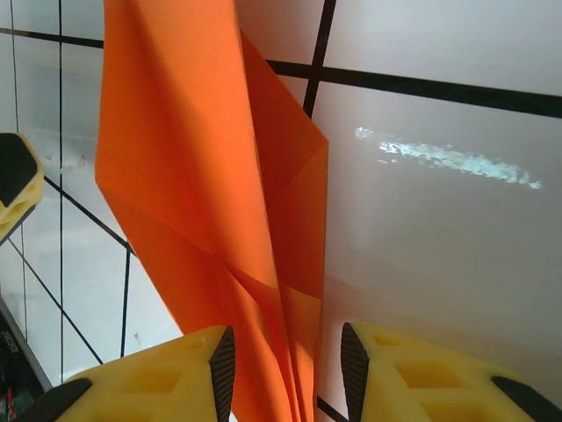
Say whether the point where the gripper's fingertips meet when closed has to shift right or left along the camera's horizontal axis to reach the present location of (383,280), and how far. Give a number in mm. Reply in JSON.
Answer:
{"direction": "right", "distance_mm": 26}

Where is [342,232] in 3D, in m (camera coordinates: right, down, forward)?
(0.018, 0.005, 0.101)

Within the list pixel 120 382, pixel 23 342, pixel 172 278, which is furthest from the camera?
pixel 23 342

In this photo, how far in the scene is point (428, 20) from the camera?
0.262ft

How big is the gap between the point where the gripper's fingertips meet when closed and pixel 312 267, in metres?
0.024

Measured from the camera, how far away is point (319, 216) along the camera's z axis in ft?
0.339

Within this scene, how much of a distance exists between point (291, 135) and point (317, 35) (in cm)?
2.9

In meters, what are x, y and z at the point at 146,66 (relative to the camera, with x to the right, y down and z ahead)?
(-0.043, -0.047, 0.109)

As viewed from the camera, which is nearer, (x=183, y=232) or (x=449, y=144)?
(x=449, y=144)

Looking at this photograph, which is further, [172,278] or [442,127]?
[172,278]

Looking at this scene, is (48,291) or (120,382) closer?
(120,382)

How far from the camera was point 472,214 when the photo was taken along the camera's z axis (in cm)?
7.9

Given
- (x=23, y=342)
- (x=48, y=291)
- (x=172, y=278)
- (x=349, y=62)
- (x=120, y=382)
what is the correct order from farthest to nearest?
1. (x=23, y=342)
2. (x=48, y=291)
3. (x=172, y=278)
4. (x=349, y=62)
5. (x=120, y=382)

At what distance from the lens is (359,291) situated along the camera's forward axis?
100mm

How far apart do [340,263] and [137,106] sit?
3.17 inches

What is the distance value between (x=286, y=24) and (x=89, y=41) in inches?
5.62

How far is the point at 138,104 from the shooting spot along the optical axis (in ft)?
0.362

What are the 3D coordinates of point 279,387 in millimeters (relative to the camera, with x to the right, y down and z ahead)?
(0, 56, 112)

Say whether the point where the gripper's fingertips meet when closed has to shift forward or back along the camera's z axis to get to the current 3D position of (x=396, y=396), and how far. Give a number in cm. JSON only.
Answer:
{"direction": "back", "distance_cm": 3.5}

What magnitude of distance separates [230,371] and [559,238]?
0.274 ft

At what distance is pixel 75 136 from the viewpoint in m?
0.218

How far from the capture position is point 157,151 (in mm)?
113

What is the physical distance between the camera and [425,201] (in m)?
0.085

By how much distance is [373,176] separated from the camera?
93 mm

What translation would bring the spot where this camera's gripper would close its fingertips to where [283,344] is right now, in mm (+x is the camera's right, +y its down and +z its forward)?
(-1, 5, 13)

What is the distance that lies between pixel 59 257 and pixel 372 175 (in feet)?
0.872

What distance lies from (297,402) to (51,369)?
315 mm
